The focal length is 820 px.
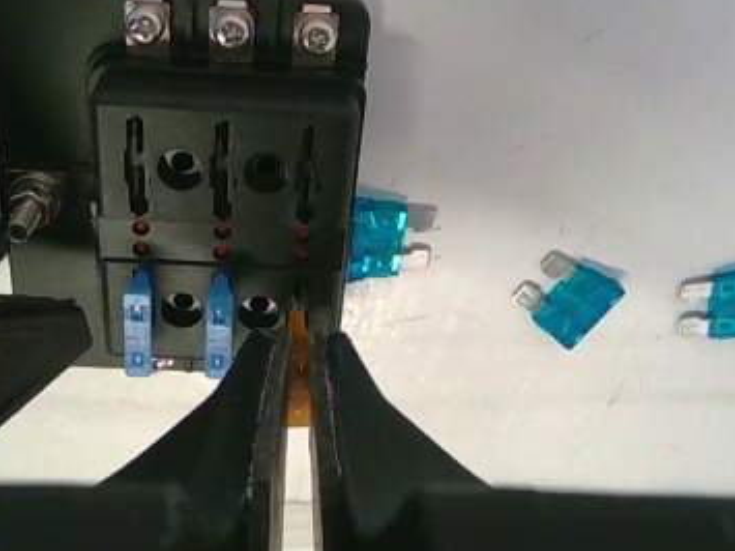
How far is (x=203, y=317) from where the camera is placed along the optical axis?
0.502ft

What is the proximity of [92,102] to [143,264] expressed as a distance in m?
0.031

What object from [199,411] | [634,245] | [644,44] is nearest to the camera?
[199,411]

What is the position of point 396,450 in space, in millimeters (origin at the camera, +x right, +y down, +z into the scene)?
(3, 19, 89)

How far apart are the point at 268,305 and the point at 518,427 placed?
0.081 metres

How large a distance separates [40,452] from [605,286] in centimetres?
13.9

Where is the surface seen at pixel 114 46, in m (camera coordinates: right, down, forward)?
(-0.045, -0.040, 0.140)

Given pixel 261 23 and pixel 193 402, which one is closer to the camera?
pixel 261 23

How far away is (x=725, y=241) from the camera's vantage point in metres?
0.182

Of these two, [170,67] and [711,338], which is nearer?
[170,67]

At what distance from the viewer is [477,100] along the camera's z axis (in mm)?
158

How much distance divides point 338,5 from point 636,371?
4.51 inches

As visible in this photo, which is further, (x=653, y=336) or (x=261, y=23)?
(x=653, y=336)

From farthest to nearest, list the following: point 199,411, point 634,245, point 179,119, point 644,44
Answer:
1. point 634,245
2. point 644,44
3. point 179,119
4. point 199,411

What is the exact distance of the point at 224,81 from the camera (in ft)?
0.446

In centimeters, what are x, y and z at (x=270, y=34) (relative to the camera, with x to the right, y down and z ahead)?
(-1.7, -4.2, 14.1)

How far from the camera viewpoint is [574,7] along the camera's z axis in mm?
150

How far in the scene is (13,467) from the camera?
19.8 cm

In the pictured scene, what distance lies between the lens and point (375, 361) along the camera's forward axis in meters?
0.190

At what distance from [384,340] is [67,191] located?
7.7 cm

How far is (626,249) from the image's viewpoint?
7.09 inches

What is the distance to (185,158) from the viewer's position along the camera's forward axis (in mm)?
139

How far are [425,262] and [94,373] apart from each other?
8.0 cm
